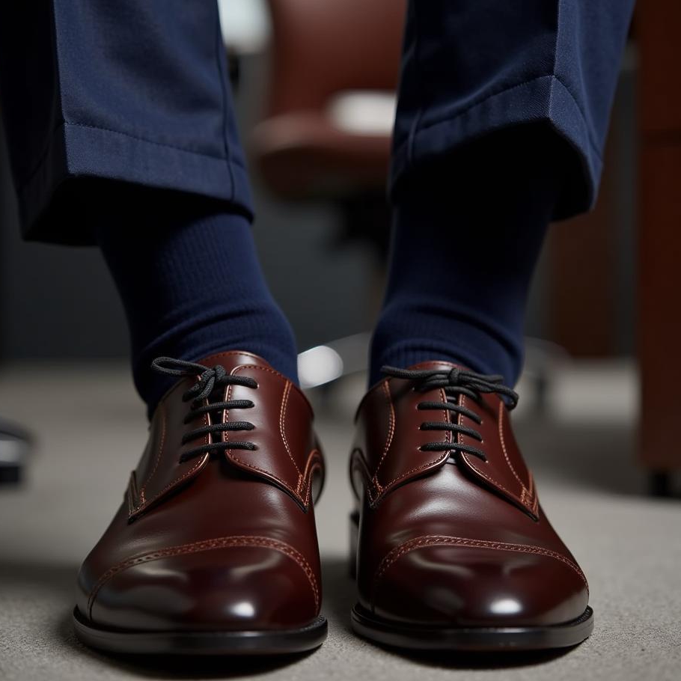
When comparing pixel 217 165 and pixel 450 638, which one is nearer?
pixel 450 638

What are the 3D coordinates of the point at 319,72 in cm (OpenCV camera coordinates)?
(-5, -59, 195)

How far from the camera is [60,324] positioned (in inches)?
131

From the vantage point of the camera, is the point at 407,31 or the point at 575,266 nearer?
the point at 407,31

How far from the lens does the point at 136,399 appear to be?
2.10 meters

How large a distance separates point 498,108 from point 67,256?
3003mm

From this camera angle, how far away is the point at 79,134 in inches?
19.0

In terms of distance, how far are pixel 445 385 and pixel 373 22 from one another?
5.30 ft

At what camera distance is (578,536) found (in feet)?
2.45

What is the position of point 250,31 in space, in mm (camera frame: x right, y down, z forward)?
(-251, -862, 2458)

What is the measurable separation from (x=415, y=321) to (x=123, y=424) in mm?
1160

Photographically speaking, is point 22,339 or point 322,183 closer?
point 322,183

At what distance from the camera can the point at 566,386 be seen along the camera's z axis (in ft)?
8.10

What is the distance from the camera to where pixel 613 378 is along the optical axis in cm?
275

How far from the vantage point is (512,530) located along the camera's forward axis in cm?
46

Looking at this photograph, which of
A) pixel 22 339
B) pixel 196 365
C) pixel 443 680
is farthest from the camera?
pixel 22 339

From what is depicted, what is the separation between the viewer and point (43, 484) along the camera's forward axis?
40.1 inches

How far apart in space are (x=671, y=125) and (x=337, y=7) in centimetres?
123

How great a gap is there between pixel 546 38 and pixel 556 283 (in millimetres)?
3244

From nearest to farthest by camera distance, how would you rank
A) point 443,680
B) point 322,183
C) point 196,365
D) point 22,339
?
1. point 443,680
2. point 196,365
3. point 322,183
4. point 22,339

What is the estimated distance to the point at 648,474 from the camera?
37.0 inches

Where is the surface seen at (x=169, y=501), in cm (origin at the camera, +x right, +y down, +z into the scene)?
(-9, 9, 47)

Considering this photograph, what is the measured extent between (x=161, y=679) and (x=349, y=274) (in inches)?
117
